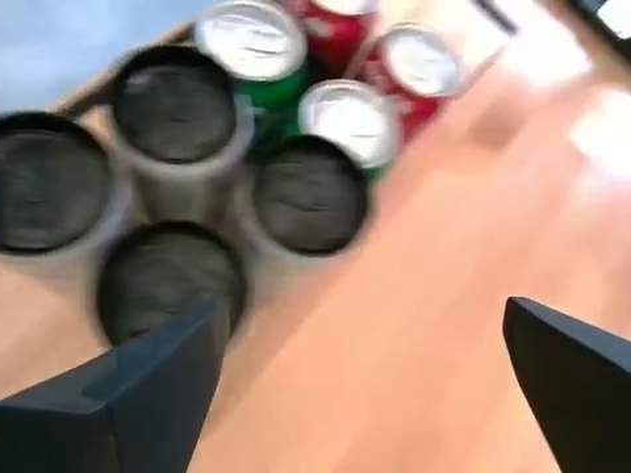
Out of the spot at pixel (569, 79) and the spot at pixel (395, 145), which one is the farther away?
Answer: The spot at pixel (569, 79)
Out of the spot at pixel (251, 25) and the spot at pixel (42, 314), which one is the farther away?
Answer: The spot at pixel (42, 314)
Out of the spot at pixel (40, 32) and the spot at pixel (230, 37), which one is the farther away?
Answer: The spot at pixel (40, 32)
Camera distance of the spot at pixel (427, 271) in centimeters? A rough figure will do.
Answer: About 41 cm
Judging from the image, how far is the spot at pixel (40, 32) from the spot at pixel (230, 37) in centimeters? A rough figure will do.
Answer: About 122 cm
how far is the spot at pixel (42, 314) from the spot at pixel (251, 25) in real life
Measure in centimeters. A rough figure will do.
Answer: About 22 cm
